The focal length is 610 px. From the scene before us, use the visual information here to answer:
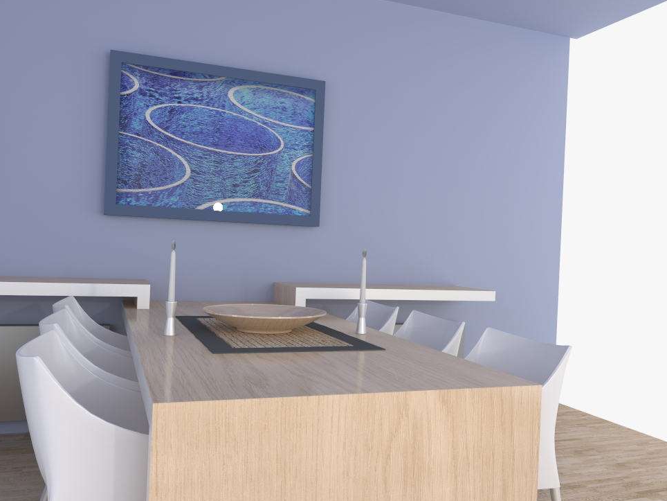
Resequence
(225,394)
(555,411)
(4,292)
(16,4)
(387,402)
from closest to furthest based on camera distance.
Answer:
(225,394), (387,402), (555,411), (4,292), (16,4)

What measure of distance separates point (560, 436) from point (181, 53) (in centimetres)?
317

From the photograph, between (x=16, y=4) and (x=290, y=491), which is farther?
(x=16, y=4)

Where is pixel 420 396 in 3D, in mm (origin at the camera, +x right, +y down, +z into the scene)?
(214, 358, 1509)

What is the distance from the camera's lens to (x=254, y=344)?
82.5 inches

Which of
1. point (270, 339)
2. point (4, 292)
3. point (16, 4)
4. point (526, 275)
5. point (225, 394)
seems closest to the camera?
point (225, 394)

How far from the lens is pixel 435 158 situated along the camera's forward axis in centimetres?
417

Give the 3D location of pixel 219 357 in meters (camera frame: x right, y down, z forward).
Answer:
(-0.34, 0.32, 1.84)

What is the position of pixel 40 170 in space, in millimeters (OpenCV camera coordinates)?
(-1581, -429, 3323)

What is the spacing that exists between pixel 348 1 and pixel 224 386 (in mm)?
3135

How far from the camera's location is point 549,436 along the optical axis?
6.06 ft

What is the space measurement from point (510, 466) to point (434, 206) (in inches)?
107

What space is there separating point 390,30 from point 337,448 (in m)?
3.24

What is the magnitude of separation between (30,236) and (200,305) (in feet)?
3.22

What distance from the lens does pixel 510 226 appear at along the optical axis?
4.39 m

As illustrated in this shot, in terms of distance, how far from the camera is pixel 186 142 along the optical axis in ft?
11.6

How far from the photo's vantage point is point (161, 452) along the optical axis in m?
1.29

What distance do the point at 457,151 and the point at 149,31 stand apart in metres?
2.11

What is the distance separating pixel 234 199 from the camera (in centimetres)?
362

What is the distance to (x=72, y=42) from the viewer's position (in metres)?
3.37

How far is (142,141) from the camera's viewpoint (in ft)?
11.3

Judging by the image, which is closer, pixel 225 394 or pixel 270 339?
pixel 225 394

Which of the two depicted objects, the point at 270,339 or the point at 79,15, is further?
the point at 79,15
